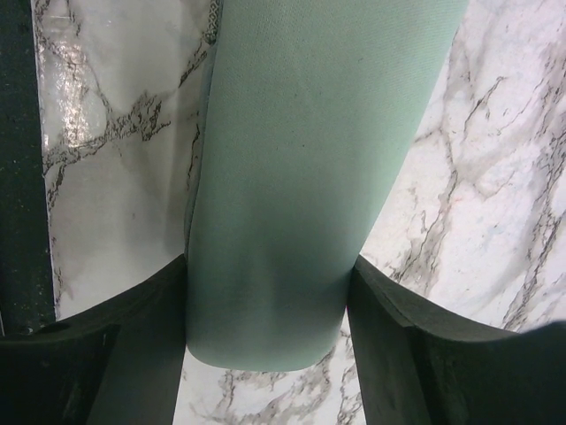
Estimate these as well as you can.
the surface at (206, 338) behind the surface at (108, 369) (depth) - 5.9 cm
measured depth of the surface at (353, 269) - 12.8 cm
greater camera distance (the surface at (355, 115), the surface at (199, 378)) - the surface at (199, 378)
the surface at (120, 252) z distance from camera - 15.9 cm
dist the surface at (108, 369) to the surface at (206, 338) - 6.2 cm
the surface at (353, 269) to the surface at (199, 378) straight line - 14.3 cm
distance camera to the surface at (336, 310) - 13.6 cm
